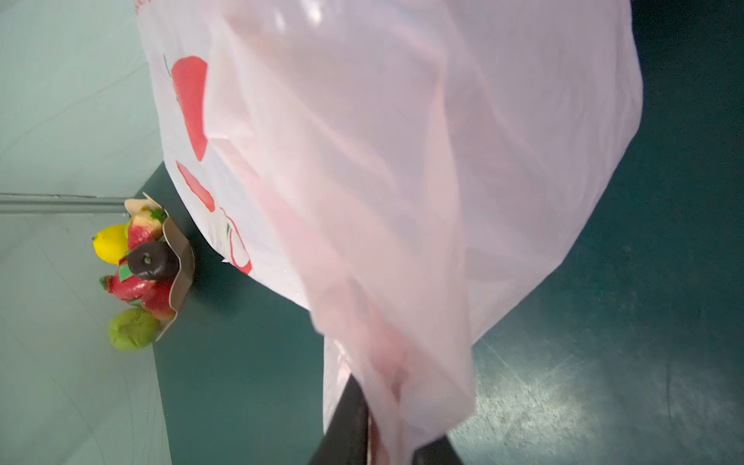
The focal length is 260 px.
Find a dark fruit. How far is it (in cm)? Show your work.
Location: (153, 260)
Opposite edges: (150, 242), (155, 280)
Size in the image = √((155 − 150)² + (280 − 242)²) = 38 px
Real size ≈ 5.6 cm
Distance from the camera = focal length × real size / size in the image = 260 × 5.6 / 38 = 38.3 cm
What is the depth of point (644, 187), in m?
0.17
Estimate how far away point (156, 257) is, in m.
0.40
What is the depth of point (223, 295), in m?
0.48
